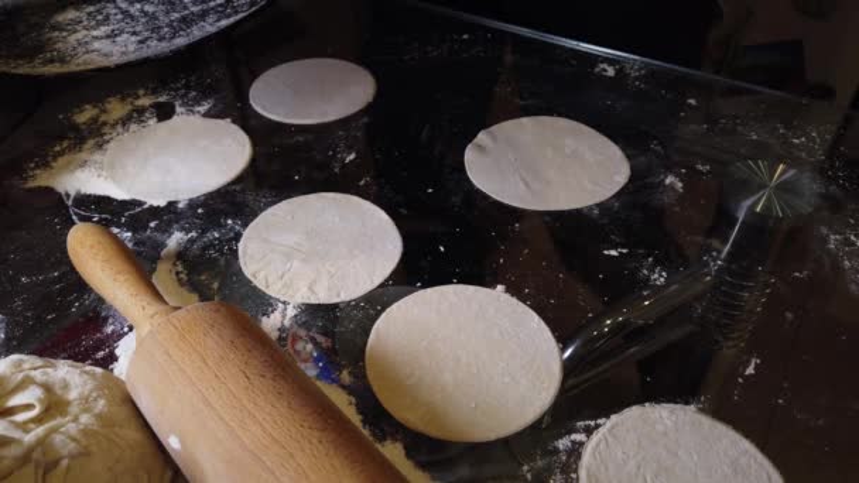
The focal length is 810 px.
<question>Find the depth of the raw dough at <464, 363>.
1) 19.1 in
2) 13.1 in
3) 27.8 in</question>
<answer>1) 19.1 in</answer>
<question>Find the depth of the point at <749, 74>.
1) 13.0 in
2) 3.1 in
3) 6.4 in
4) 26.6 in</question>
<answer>4) 26.6 in</answer>
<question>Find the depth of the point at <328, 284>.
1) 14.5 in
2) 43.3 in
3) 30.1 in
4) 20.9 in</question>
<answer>4) 20.9 in</answer>
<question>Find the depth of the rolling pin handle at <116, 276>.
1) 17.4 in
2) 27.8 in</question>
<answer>1) 17.4 in</answer>
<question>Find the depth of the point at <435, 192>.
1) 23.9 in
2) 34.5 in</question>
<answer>1) 23.9 in</answer>
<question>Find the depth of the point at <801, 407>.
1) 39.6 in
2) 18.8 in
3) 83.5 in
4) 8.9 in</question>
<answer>2) 18.8 in</answer>
